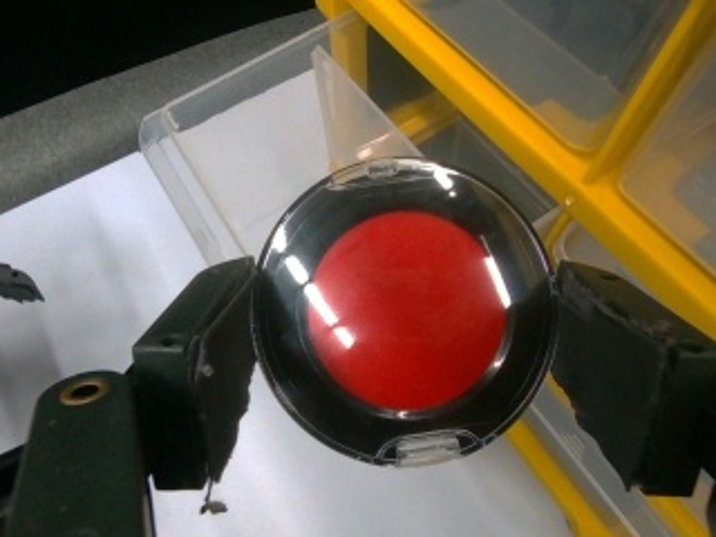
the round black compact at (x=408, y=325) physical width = 52 millimeters
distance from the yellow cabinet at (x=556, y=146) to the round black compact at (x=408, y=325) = 89 millimeters
